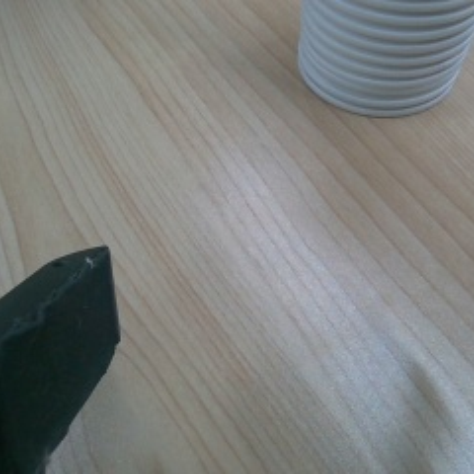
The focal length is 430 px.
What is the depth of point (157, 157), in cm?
17.2
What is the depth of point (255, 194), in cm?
16.2
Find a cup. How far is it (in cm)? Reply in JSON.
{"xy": [384, 48], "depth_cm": 15.5}
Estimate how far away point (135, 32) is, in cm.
21.4
